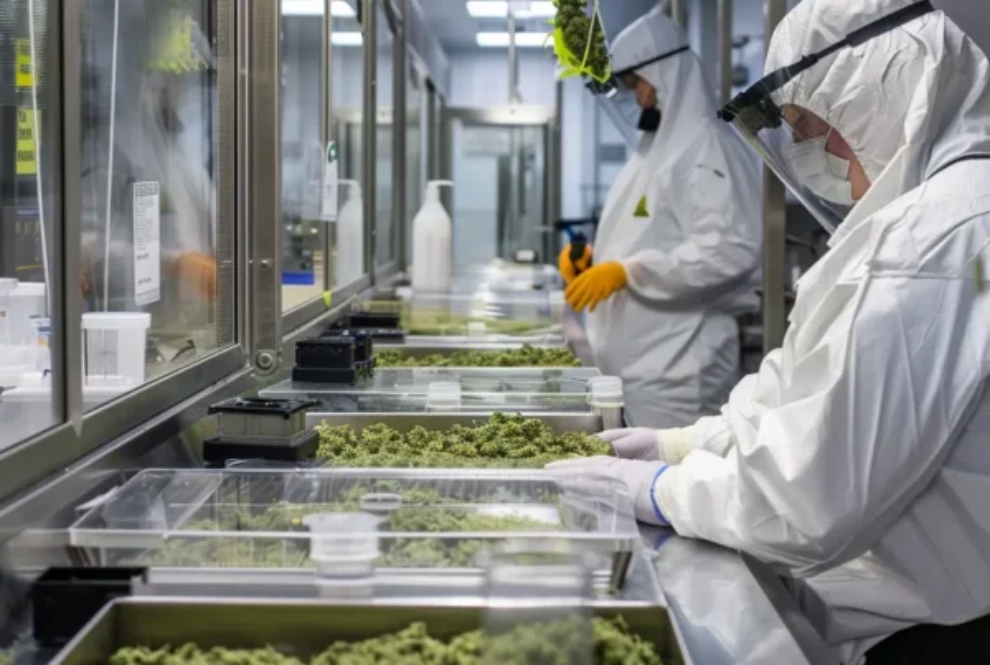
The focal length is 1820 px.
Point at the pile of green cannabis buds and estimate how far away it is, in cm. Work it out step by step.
Pixel: (456, 444)
Endpoints: (317, 451), (608, 444)
Apparent size = √((608 − 317)² + (451 − 444)²) = 291 px
True size ≈ 32.7 cm
Depth = focal length × true size ÷ apparent size = 1820 × 32.7 ÷ 291 = 204.5 cm
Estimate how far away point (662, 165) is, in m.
3.814
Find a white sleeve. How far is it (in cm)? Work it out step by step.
Pixel: (839, 424)
Endpoints: (720, 543), (974, 289)
Apparent size = √((974 − 720)² + (543 − 289)²) = 359 px
True size ≈ 35.1 cm
Depth = focal length × true size ÷ apparent size = 1820 × 35.1 ÷ 359 = 177.9 cm
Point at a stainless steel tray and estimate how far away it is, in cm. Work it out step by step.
Pixel: (451, 421)
Endpoints: (306, 418), (599, 421)
Apparent size = √((599 − 306)² + (421 − 418)²) = 293 px
True size ≈ 35.2 cm
Depth = focal length × true size ÷ apparent size = 1820 × 35.2 ÷ 293 = 218.6 cm
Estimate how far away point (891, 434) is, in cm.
176.3
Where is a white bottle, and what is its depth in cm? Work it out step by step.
Pixel: (431, 243)
Endpoints: (429, 291), (434, 180)
Apparent size = √((434 − 429)² + (291 − 180)²) = 111 px
True size ≈ 24.4 cm
Depth = focal length × true size ÷ apparent size = 1820 × 24.4 ÷ 111 = 400.1 cm
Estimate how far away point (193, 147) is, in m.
2.513
